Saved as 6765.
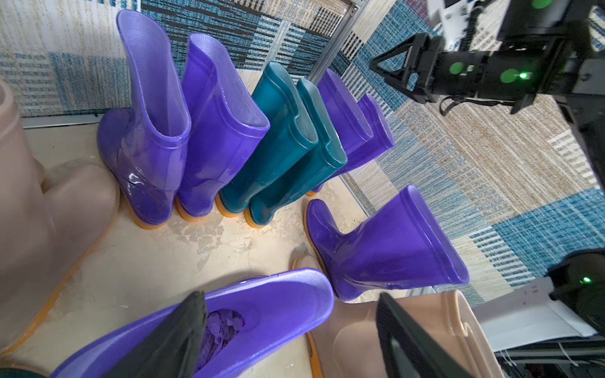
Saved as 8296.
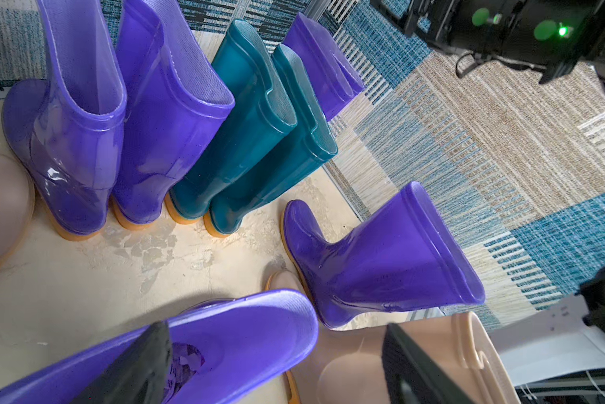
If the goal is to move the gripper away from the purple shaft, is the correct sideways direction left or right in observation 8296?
right
